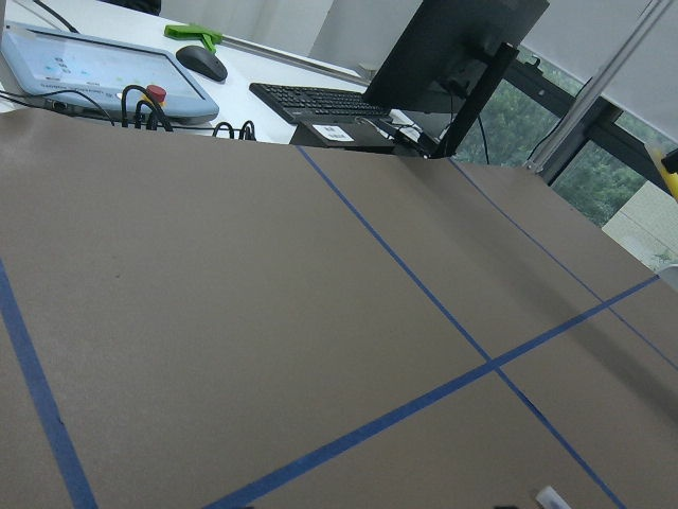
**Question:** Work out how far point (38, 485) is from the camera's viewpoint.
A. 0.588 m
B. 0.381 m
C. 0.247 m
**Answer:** C

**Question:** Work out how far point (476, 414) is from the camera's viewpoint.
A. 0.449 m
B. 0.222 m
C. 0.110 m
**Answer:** A

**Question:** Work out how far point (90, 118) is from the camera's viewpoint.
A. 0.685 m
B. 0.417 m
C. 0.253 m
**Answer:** A

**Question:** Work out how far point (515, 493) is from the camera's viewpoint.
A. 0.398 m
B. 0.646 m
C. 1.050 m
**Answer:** A

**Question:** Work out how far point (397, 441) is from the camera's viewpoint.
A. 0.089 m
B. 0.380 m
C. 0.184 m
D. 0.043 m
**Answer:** B

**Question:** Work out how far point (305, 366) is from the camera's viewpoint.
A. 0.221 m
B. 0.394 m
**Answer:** B

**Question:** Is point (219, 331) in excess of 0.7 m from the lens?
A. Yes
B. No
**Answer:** B

